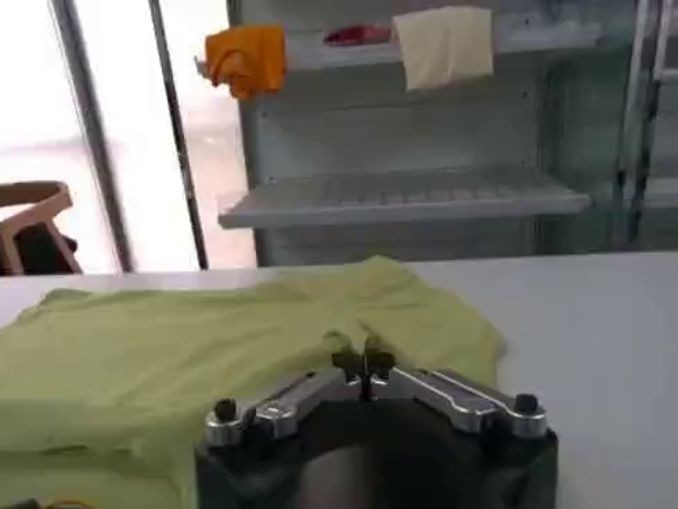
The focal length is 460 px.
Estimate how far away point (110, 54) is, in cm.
166.4
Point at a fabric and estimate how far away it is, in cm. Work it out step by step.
Location: (444, 33)
Edge pixels: (402, 53), (491, 39)
Size in pixels = √((491 − 402)² + (53 − 39)²) = 90 px
True size ≈ 19.1 cm
Distance = focal length × true size ÷ size in pixels = 460 × 19.1 ÷ 90 = 97.6 cm
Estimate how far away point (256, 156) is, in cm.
149.1
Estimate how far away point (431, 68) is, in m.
1.00
